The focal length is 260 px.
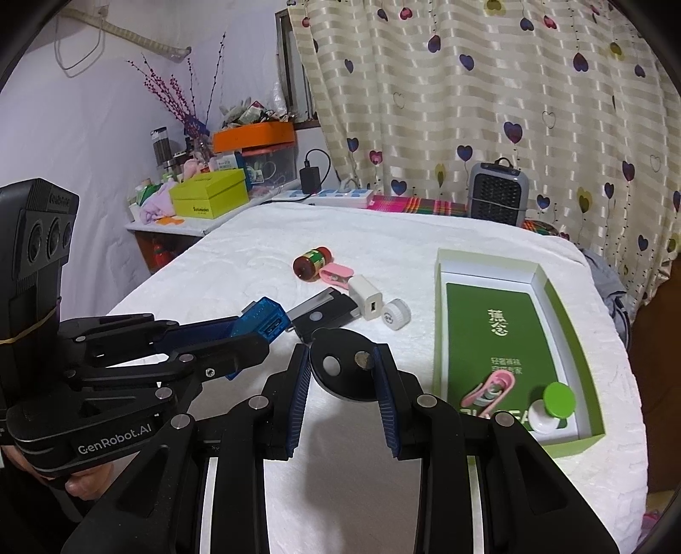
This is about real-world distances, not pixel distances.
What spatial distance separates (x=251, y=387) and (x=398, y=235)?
0.32 metres

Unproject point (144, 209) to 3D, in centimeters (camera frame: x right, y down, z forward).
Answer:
(-72.6, -28.6, 74.8)

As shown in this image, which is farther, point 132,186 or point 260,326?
point 132,186

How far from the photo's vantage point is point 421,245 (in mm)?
382

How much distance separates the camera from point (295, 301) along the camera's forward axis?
307mm

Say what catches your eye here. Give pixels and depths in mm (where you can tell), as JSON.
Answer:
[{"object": "open green box", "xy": [572, 345]}, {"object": "green-capped white bottle", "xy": [553, 405]}, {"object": "pink clip", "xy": [489, 389], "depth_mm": 167}]

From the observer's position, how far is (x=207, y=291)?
1.106 feet

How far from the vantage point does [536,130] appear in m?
0.47

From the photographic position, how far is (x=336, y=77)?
1.943 ft

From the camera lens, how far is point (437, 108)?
1.857 ft

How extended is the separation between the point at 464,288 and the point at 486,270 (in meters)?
0.04

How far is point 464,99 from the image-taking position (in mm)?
497

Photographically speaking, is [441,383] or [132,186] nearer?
[441,383]

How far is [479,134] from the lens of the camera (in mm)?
534

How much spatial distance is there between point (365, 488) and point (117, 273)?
129.2 centimetres

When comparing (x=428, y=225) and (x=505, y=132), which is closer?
(x=428, y=225)

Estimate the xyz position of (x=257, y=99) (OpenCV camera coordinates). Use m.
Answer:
(-0.308, -0.702, 0.770)

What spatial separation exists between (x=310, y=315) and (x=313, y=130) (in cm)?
81.9
